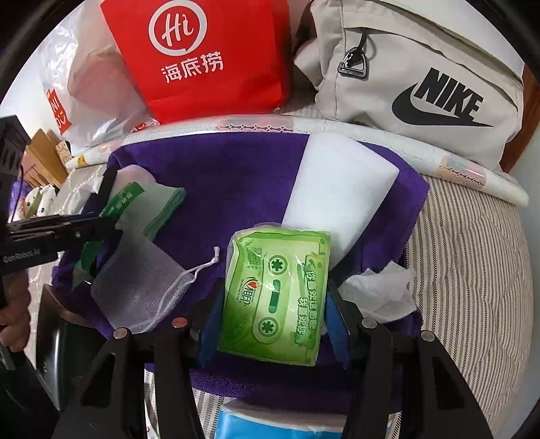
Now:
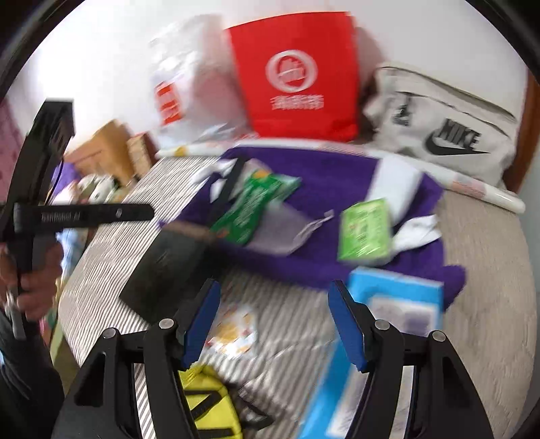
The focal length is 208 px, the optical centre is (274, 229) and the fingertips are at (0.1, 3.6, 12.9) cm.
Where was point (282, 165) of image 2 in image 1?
[168, 168]
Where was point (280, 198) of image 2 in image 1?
[151, 229]
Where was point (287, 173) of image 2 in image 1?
[170, 182]
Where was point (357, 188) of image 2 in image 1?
[278, 191]
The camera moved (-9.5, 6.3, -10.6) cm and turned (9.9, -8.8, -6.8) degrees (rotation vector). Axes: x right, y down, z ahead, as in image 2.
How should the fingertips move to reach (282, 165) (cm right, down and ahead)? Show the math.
Match in image 1: (168, 168)
Lens distortion: too large to triangulate
Depth by eye ≈ 34.3 cm
Right of the camera ≈ 1.5 cm
Down from the camera ≈ -11.0 cm
From the fingertips = (right, down, depth) - fingertips = (1.5, -11.0, 34.3) - (0.1, 3.6, 12.9) = (1.4, -14.6, 21.4) cm
Would closing now pinch that exact spot? no
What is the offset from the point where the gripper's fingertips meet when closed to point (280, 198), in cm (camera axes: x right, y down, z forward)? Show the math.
Match in image 1: (151, 229)
Lens distortion: too large to triangulate
Depth by eye ≈ 29.7 cm
Right of the camera ≈ 1.0 cm
Down from the camera ≈ -4.5 cm
From the fingertips = (right, down, depth) - fingertips = (1.0, -4.5, 29.7) - (0.1, 3.6, 12.9) = (0.9, -8.1, 16.8) cm
Would closing now pinch that exact spot? no
